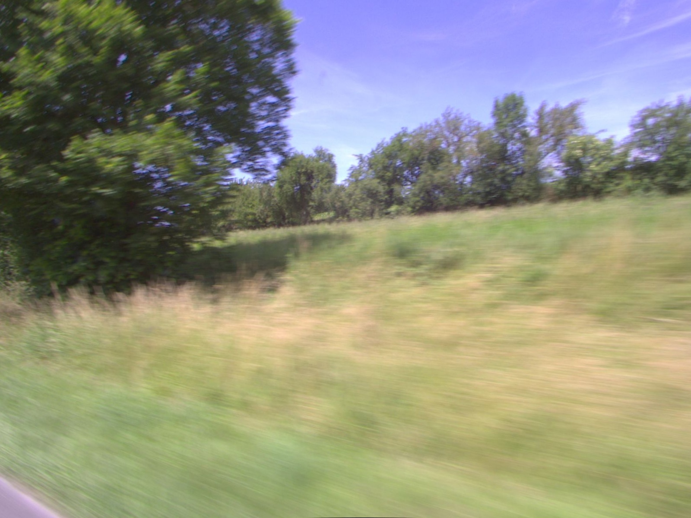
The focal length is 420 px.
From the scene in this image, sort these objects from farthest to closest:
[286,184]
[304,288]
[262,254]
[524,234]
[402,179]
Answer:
[286,184] > [402,179] > [262,254] > [304,288] > [524,234]

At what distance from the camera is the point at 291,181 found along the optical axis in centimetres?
4154

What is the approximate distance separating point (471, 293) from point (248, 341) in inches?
177

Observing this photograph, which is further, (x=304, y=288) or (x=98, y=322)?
(x=304, y=288)

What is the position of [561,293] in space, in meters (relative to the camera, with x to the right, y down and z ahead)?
(3.44, 0.53, 6.63)

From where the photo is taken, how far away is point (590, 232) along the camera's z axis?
808 cm

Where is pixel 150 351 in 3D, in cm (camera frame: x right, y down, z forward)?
(-271, 123, 599)

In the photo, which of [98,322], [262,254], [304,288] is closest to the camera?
[98,322]

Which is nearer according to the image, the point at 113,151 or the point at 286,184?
the point at 113,151

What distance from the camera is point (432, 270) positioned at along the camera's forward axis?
30.2ft

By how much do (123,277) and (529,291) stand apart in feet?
32.0

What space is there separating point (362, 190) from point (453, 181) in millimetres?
7197

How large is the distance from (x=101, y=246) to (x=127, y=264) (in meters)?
0.89

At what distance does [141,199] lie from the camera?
405 inches

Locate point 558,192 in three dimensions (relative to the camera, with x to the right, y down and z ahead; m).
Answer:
(12.90, -3.86, 25.25)

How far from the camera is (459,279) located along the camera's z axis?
837cm

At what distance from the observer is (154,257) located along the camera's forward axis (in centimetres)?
1053

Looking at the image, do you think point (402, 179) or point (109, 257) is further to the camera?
point (402, 179)

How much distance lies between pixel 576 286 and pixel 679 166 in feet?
60.8

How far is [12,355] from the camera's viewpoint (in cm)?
747

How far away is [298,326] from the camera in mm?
5937

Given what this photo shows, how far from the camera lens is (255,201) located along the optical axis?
50.1 metres

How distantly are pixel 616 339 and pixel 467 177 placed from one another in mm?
27060
